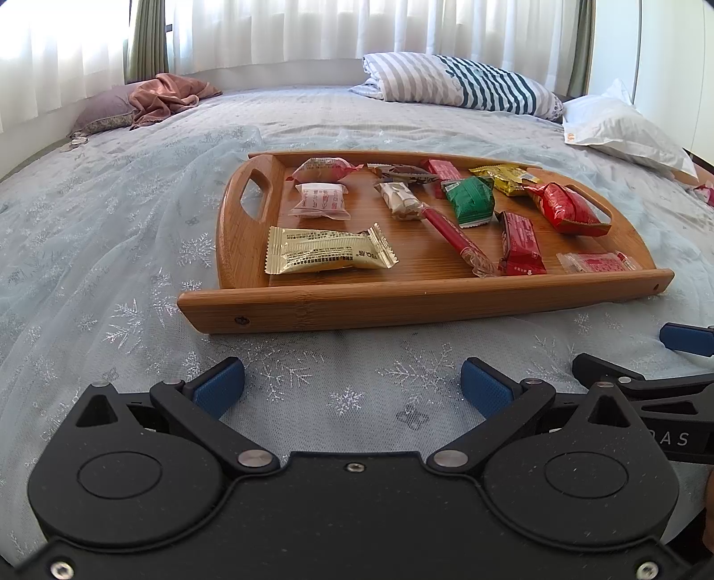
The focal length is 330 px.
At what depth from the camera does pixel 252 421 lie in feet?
0.41

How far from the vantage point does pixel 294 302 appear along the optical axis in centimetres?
15.5

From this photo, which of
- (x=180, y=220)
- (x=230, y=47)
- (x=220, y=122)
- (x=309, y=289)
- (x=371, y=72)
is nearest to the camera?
(x=309, y=289)

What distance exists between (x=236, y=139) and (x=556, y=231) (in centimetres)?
42.3

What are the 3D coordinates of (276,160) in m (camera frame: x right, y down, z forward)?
(-0.086, -0.132, 0.340)

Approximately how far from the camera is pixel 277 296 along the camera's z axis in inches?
6.07

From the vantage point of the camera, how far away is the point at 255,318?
0.519 ft

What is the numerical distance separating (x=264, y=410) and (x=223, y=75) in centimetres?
175.7

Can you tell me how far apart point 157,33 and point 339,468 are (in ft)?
5.98

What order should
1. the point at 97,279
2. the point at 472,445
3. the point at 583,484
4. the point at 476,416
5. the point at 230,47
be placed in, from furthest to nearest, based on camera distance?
the point at 230,47 > the point at 97,279 > the point at 476,416 > the point at 472,445 > the point at 583,484

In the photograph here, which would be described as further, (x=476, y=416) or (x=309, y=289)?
(x=309, y=289)

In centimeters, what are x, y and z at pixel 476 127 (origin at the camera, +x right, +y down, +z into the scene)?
(31.0, -39.3, 75.0)

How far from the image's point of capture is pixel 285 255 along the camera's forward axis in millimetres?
198

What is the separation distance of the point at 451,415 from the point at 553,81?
2.04m

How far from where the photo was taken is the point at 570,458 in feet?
0.17

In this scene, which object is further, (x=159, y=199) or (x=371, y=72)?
(x=371, y=72)

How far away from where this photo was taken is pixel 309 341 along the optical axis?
164mm

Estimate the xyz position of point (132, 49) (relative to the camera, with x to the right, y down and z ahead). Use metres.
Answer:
(-1.022, -1.063, 0.980)

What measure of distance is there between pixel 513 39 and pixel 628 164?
1076mm

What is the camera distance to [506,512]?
1.62 inches

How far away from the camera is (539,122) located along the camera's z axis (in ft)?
3.51

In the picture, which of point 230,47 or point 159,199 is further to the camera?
point 230,47

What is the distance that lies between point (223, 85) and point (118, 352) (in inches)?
67.18
